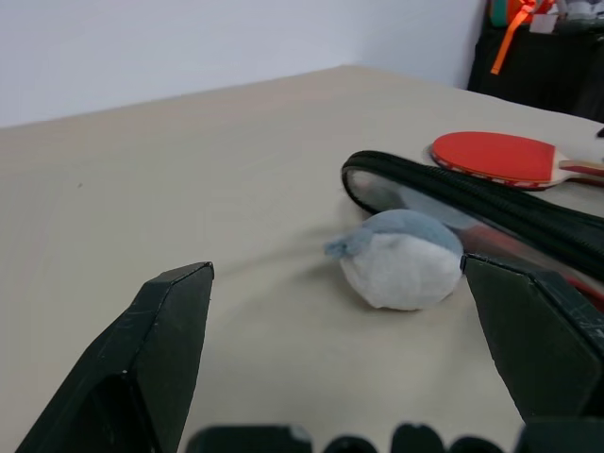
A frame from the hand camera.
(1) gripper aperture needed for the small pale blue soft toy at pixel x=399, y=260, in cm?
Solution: 6.8 centimetres.
